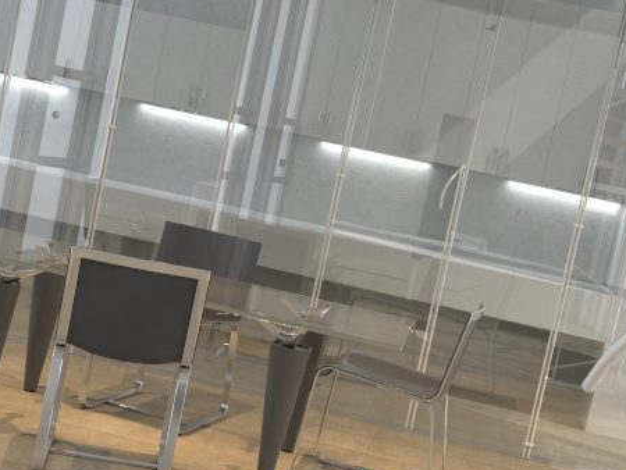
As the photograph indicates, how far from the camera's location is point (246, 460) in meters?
5.63

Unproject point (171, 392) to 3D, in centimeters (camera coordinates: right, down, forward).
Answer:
(-62, 70, 546)

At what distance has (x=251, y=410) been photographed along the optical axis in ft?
21.7

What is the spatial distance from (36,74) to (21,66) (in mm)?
106

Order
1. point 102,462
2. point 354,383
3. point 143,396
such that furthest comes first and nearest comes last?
point 354,383, point 143,396, point 102,462

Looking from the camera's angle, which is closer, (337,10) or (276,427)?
(276,427)

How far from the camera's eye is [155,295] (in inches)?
189

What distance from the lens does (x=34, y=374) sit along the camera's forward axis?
6.08m

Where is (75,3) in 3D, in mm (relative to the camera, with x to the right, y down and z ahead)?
(-1334, -1302, 7030)

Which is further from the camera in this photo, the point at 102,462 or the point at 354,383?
the point at 354,383

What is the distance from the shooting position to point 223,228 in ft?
23.0

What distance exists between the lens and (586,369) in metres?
6.71

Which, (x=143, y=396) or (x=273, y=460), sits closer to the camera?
(x=273, y=460)

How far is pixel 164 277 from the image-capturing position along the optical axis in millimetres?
4783

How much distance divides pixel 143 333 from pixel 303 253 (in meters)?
2.17

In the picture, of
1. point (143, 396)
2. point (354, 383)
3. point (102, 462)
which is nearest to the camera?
point (102, 462)

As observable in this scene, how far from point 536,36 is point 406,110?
80 centimetres

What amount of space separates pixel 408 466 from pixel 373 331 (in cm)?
110

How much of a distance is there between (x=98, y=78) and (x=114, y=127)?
290mm

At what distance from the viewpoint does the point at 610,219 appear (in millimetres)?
6647

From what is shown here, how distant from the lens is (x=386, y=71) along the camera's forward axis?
678cm

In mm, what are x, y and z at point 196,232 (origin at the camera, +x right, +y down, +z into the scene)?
(-602, -9, 6429)

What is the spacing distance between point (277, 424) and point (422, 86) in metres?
2.35
